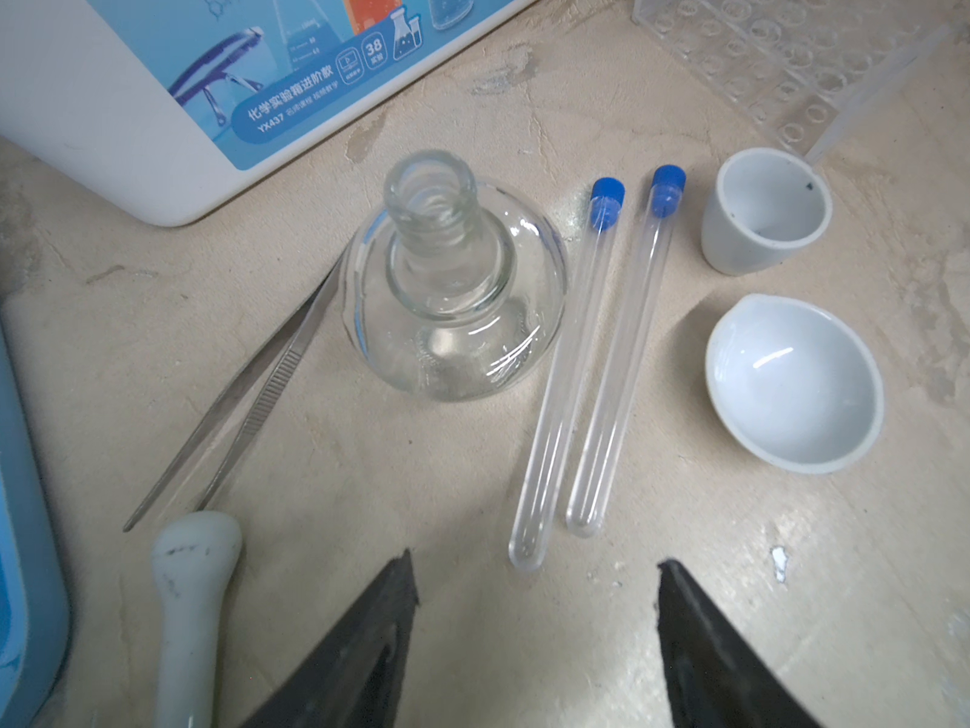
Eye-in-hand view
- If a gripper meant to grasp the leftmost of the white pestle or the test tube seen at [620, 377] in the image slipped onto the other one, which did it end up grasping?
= the test tube
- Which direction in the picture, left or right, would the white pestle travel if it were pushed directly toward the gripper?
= right
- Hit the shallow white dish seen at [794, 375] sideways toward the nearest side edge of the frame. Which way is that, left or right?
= right
